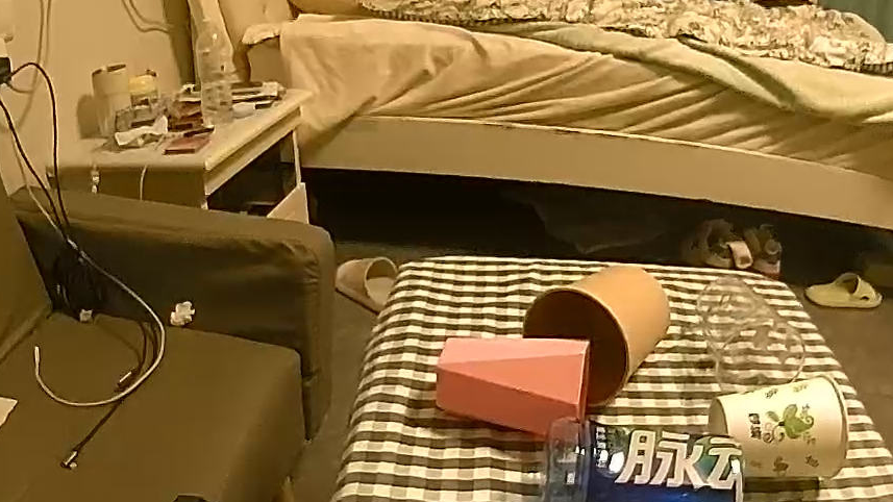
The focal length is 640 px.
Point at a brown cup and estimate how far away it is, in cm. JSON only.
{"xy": [618, 310], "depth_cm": 42.2}
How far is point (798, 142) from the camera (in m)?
1.373
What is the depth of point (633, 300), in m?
0.443
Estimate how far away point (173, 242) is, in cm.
83.3
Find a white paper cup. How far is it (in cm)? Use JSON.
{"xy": [792, 428], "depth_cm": 36.7}
